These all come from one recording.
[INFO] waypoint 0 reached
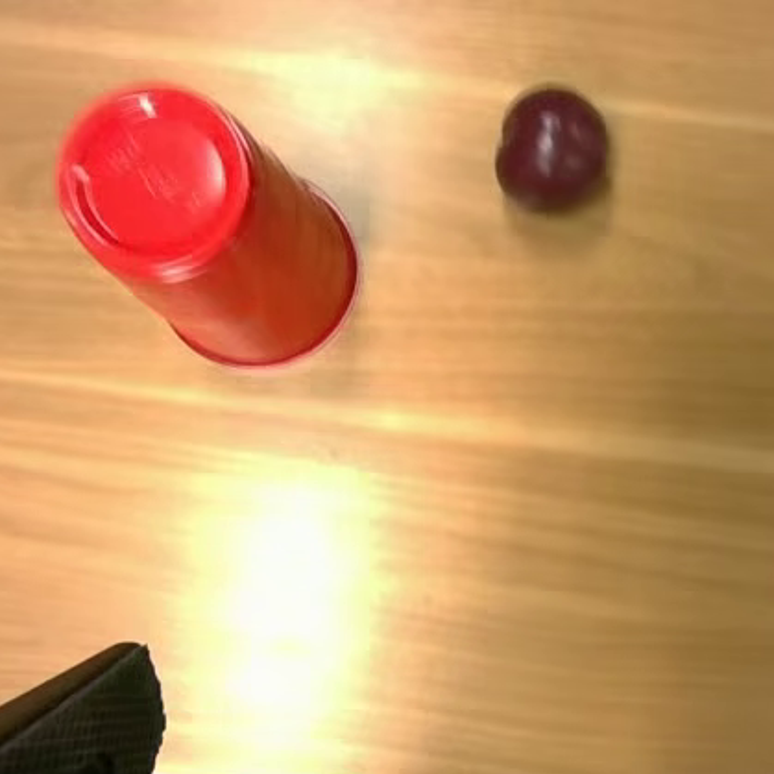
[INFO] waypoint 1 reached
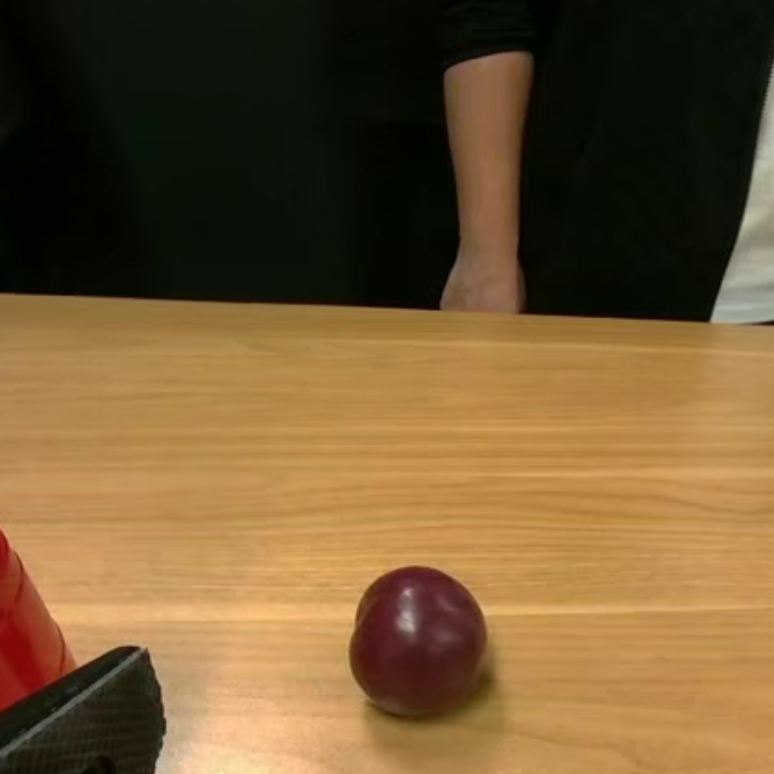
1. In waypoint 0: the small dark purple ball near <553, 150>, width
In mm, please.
49 mm
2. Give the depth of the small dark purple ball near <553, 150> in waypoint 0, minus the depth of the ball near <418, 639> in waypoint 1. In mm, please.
52 mm
